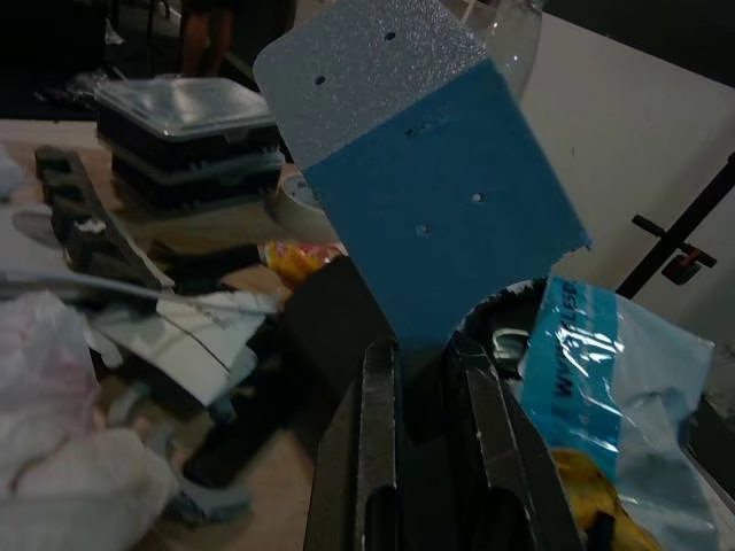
Is point (364, 499) nearer to the camera than point (221, 146), or the other way round?
(a) point (364, 499) (b) point (221, 146)
(a) point (364, 499)
Tell me the distance from the camera to point (401, 24).
(a) 16.3 cm (b) 7.6 cm (c) 11.1 cm (d) 23.9 cm
(c) 11.1 cm
how far away is point (176, 168) from the camera in this shot
(a) 43.7 cm (b) 78.6 cm
(a) 43.7 cm
Compare the depth of point (423, 160) and point (500, 464). Which is farther?
(a) point (423, 160) (b) point (500, 464)
(a) point (423, 160)
Measure point (401, 24) to point (423, 160), straight line.
(a) 0.6 cm (b) 3.6 cm (c) 2.0 cm (d) 1.1 cm
(b) 3.6 cm
